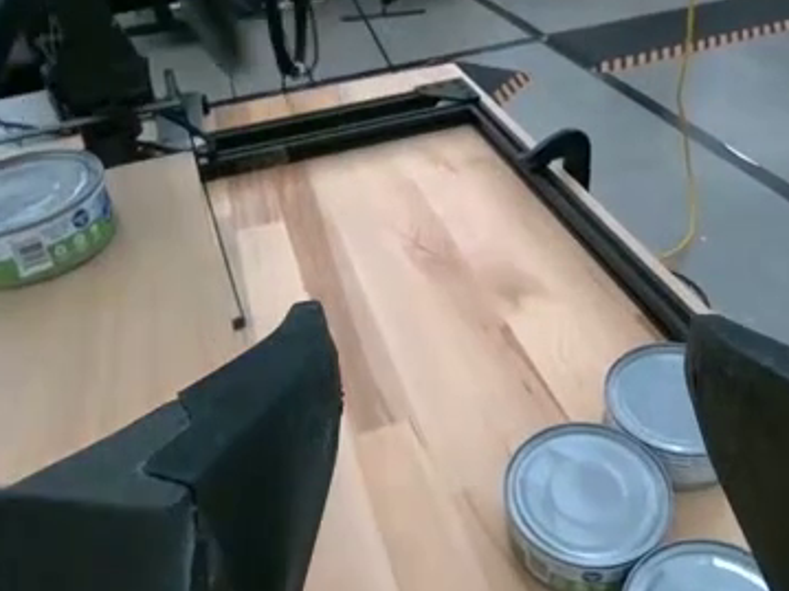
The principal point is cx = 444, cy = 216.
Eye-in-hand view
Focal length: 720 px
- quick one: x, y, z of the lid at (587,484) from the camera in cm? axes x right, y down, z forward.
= (7.0, 13.8, 37.2)
